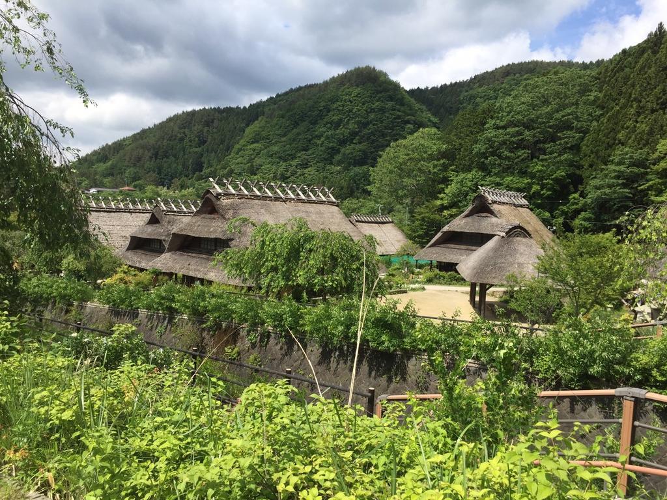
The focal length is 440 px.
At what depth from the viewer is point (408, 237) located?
38688 millimetres

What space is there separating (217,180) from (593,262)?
1585cm

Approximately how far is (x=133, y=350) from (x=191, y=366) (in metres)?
1.96

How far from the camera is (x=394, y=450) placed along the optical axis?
211cm

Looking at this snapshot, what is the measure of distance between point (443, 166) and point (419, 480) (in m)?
43.0

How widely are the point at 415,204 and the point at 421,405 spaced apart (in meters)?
47.2

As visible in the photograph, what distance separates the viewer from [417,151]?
49.1 metres

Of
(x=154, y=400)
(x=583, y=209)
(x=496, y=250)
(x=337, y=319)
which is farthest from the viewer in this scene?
(x=583, y=209)

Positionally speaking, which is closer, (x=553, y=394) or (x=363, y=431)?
(x=363, y=431)

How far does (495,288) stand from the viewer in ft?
85.6

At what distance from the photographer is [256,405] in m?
2.85

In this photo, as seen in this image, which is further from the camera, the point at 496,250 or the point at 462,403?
the point at 496,250

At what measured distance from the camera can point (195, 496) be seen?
2.02 metres

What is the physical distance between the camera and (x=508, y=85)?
62.9 m

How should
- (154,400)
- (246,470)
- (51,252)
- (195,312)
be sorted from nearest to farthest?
(246,470)
(154,400)
(51,252)
(195,312)

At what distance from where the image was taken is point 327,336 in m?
9.78

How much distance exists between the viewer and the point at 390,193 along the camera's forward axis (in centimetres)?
5109

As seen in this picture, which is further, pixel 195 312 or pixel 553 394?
pixel 195 312

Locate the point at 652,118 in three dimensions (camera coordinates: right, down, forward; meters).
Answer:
(21.87, -8.99, 30.09)

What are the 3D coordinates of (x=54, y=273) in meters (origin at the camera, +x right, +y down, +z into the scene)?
(-12.18, 1.01, 19.19)

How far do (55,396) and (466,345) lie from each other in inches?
210

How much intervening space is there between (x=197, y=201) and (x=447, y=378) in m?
30.1

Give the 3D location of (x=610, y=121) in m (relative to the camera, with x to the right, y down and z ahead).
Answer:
(20.75, -9.63, 32.91)
